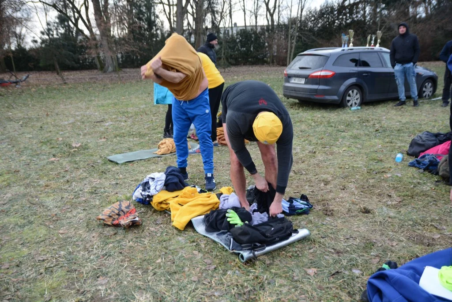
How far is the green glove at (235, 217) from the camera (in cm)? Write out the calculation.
Edge pixels: (228, 209), (240, 226)
Real size ≈ 19.6 cm
Apparent size = √((240 − 228)² + (226 − 209)²) = 21 px
Focal length ≈ 320 px
Depth = focal length × real size / apparent size = 320 × 19.6 / 21 = 298.7 cm
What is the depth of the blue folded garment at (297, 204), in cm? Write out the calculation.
Edge pixels: (282, 205), (312, 205)
Real size ≈ 32.5 cm
Apparent size = 312 − 282 = 30 px
Depth = focal length × real size / apparent size = 320 × 32.5 / 30 = 346.7 cm
